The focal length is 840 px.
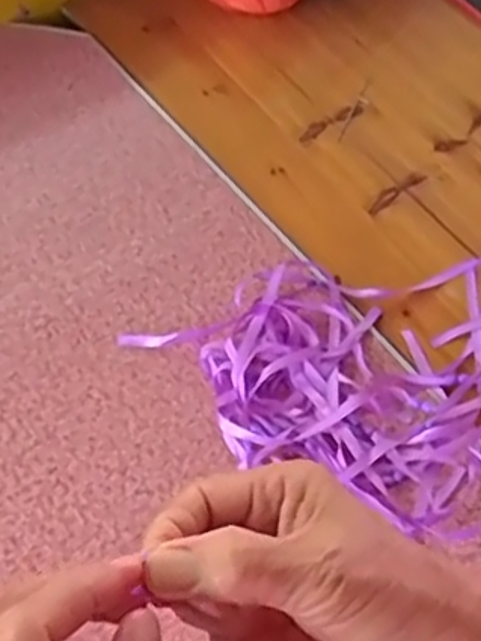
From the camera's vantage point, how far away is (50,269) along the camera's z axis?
790 millimetres

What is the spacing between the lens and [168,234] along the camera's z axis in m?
0.816

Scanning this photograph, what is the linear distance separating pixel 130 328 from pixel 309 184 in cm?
24.3

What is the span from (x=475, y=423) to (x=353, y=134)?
34.5 cm

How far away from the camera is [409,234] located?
82.7cm

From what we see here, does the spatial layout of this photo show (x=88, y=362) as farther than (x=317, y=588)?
Yes

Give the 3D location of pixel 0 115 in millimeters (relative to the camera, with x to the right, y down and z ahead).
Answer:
(-254, -218, 890)

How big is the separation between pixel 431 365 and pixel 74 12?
0.584 meters

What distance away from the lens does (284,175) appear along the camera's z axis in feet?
2.830

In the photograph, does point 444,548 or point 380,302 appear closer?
point 444,548

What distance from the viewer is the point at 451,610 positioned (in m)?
0.306

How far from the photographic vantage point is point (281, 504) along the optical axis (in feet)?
1.062

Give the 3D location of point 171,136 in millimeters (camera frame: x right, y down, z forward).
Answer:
(-74, -196, 888)

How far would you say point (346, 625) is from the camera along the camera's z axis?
29.8cm

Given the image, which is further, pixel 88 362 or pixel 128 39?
pixel 128 39

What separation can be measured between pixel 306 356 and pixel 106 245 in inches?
8.85

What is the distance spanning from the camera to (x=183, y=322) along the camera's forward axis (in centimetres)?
76.8

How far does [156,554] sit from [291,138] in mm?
650

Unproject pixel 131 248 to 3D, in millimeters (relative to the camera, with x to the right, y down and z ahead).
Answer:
(-104, -70, 806)

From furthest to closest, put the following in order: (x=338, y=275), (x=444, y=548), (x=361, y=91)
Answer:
(x=361, y=91), (x=338, y=275), (x=444, y=548)

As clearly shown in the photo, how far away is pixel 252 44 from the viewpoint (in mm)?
963

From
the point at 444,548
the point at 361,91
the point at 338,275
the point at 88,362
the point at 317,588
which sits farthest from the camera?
the point at 361,91

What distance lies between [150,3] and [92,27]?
7.7 centimetres
